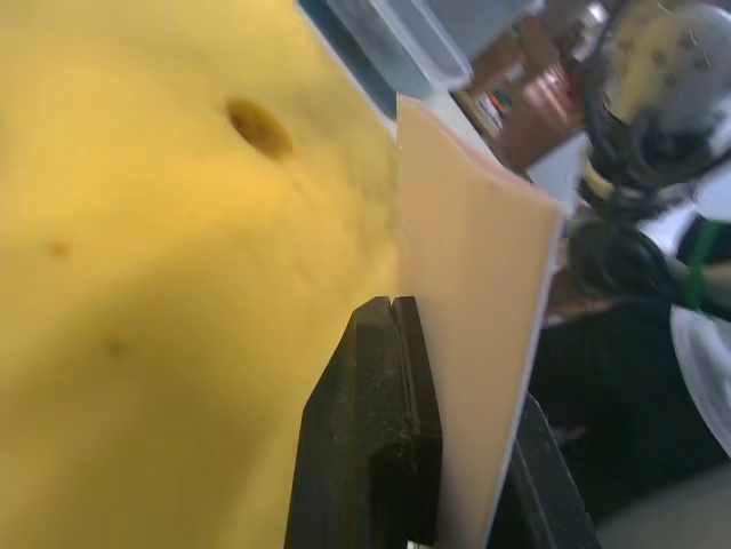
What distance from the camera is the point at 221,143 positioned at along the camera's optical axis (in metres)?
0.22

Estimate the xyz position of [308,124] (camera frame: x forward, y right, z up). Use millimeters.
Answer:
(288, -37, 97)

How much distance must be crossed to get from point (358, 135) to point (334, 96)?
3.5 cm

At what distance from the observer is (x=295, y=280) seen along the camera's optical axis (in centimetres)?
21.0

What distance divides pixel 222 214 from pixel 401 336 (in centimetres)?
14.8

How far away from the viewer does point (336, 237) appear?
24.9 centimetres

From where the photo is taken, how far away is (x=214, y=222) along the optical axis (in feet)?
0.63

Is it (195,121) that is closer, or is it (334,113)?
(195,121)

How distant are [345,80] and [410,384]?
0.35 m

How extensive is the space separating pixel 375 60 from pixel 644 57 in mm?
260

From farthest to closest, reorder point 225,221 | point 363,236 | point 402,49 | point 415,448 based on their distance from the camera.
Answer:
point 402,49
point 363,236
point 225,221
point 415,448

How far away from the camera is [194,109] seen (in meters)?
0.22

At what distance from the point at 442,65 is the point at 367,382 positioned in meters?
0.53

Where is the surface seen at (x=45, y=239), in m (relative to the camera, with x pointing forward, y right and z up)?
(0.139, -0.100, 0.011)

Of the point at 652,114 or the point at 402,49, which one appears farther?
the point at 402,49

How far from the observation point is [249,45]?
284 mm

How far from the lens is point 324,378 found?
6.7 cm

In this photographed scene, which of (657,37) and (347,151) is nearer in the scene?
(657,37)

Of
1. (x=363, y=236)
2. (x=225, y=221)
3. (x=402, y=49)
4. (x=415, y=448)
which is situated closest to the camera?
(x=415, y=448)

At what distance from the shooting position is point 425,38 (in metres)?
0.52

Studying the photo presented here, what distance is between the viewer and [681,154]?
249 millimetres

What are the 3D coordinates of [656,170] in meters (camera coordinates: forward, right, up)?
(0.262, 0.169, 0.062)
